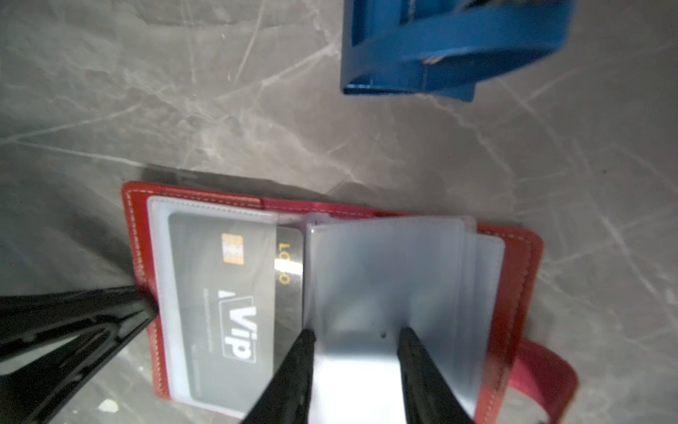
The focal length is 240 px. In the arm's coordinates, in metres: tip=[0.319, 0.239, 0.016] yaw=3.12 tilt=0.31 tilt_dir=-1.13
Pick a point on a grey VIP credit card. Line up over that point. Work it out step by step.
Grey VIP credit card: pixel (220, 279)
Where the gripper would land: (347, 343)
Offset right in the image ≈ -0.055 m
Offset up in the image ≈ 0.020 m
Image right, in the arm's axes = (cos(yaw), sin(yaw)) = (cos(3.12), sin(3.12)) = (-1.000, 0.022)
Image up, in the arm's axes = (-sin(yaw), cos(yaw)) = (-0.022, -1.000)
Move = offset right × image right + offset up × image up = -0.055 × (-1.000, 0.022) + 0.020 × (-0.022, -1.000) = (0.055, -0.021) m
Goal = tip + move = (0.319, 0.239) + (0.055, -0.021) = (0.374, 0.218) m
Length of the move = √(0.055² + (-0.021)²) = 0.059 m
Already lined up (within 0.02 m)? 0.059 ≥ 0.02, so no
